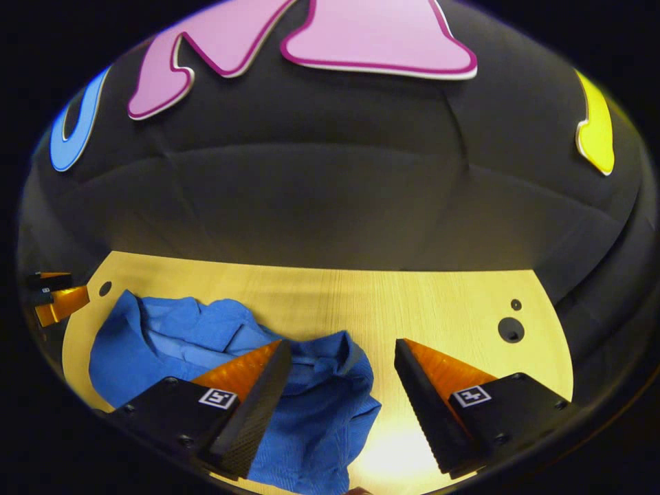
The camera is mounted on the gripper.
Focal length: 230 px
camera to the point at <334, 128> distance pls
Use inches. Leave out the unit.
6.8
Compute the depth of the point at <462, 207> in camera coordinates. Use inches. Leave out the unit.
9.1
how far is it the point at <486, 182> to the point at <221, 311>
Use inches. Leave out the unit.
15.5
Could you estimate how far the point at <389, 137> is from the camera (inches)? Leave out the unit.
6.8
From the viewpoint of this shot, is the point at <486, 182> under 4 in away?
no
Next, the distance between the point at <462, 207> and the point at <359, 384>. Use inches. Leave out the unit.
10.3
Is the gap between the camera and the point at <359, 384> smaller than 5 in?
no
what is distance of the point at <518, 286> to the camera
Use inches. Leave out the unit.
11.6
